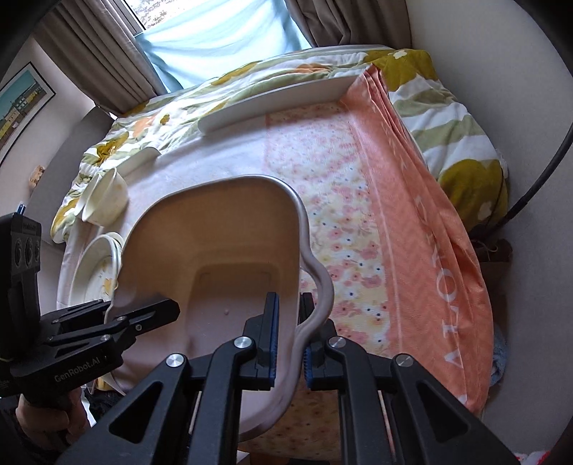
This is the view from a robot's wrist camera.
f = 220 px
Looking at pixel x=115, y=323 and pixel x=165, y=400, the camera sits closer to pixel x=165, y=400.
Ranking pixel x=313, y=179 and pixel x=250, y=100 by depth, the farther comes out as pixel x=250, y=100.
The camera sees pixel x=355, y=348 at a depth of 7 centimetres.
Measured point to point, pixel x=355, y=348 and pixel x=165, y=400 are 7 centimetres apart.
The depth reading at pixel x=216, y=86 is 83 centimetres.
